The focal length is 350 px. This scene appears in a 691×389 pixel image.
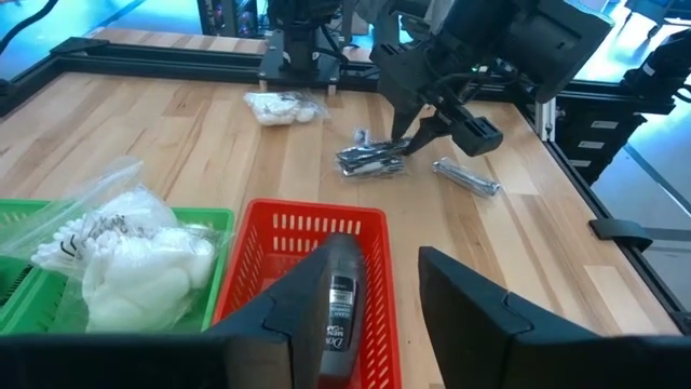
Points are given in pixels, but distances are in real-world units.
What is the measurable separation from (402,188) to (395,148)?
0.205ft

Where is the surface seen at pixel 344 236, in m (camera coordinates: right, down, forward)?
(-0.002, 0.032, 0.292)

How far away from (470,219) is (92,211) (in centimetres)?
33.6

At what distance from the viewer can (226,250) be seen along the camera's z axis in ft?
0.827

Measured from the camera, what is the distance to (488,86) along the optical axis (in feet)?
1.908

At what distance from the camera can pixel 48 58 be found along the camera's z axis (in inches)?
20.69

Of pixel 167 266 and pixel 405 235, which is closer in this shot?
pixel 167 266

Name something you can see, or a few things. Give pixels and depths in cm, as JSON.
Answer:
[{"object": "green bin", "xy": [221, 220], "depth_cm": 27.8}, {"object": "red bin", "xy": [373, 231], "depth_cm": 29.5}, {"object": "black oblong bottle", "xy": [342, 297], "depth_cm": 25.4}]

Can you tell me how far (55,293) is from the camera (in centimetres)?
23.0

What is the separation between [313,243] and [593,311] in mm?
255

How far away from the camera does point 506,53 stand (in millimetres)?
311

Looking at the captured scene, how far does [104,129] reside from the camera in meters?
0.440

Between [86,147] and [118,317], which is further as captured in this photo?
[86,147]

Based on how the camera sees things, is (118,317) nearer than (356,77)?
Yes

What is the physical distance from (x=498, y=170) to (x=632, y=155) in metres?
2.201

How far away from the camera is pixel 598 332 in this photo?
11.50 inches

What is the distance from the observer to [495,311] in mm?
65

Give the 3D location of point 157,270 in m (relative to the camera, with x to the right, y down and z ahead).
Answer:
(-0.123, 0.047, 0.223)
